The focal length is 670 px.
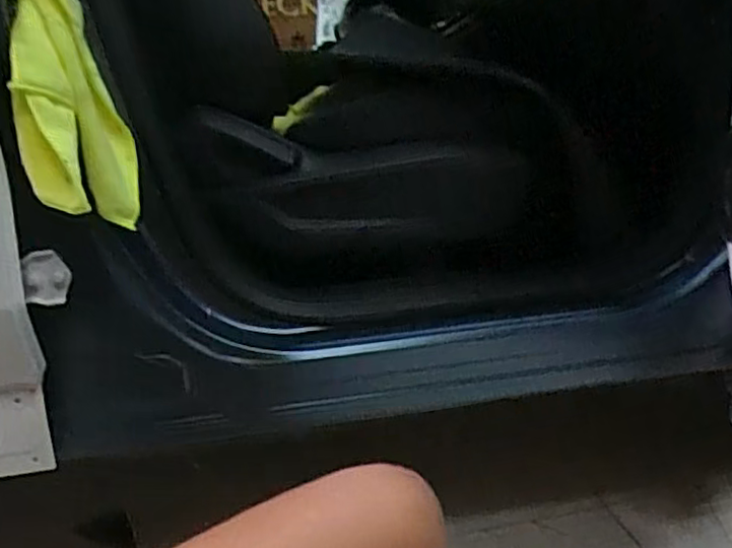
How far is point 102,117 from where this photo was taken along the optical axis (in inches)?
31.76

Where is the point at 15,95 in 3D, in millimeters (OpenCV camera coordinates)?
(-363, -185, 707)

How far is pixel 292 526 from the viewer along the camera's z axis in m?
0.497

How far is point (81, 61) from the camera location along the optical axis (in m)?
0.775

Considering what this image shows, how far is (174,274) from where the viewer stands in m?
0.875

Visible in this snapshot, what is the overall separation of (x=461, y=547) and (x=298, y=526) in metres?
0.695

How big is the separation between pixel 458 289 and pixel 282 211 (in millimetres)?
300

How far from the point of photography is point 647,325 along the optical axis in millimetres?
1003

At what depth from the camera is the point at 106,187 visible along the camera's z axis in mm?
788

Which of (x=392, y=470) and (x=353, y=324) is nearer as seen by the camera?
(x=392, y=470)

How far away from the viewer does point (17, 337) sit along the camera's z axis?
763 mm

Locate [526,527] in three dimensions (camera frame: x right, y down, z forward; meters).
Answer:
(0.283, 0.446, 1.159)

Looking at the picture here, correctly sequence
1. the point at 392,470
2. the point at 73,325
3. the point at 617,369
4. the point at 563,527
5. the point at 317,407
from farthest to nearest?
the point at 563,527 → the point at 617,369 → the point at 317,407 → the point at 73,325 → the point at 392,470

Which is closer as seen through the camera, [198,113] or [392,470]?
[392,470]

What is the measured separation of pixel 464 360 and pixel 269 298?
29.1 cm

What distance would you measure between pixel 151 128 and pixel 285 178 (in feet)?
0.678

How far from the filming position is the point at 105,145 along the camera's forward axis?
2.588ft

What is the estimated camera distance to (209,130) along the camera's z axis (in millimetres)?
991

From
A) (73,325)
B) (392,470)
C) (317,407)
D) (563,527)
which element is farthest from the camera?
(563,527)

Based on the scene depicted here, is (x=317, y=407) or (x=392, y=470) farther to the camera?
(x=317, y=407)

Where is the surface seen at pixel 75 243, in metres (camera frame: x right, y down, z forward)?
(-0.345, -0.037, 0.807)

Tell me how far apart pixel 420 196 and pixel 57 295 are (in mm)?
581

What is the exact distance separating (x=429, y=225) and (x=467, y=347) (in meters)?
0.278
